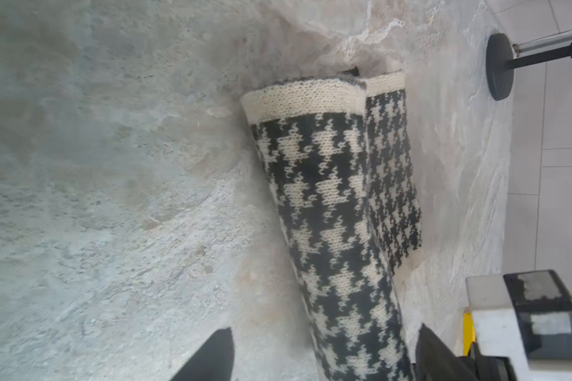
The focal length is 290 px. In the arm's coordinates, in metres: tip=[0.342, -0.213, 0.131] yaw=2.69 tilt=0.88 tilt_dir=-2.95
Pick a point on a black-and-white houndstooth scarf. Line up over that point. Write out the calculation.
Black-and-white houndstooth scarf: pixel (307, 117)
Going straight down, the gripper lands at: (198, 260)
Offset right in the image ~ 0.038 m
Offset up in the image ~ 0.080 m
Image right, in the arm's axes = (cos(yaw), sin(yaw)) = (cos(2.69), sin(2.69)) = (-0.900, 0.436)
Image up, in the arm's axes = (-sin(yaw), cos(yaw)) = (-0.436, -0.900)
Move = offset right * image right + offset up * image up = 0.038 * (-0.900, 0.436) + 0.080 * (-0.436, -0.900) = (-0.069, -0.055) m
Goal = tip + move = (0.342, -0.213) + (-0.069, -0.055) = (0.273, -0.268) m
Length of the move = sqrt((-0.069)**2 + (-0.055)**2) = 0.088 m
Already lined up (within 0.02 m)? 0.088 >= 0.02, so no
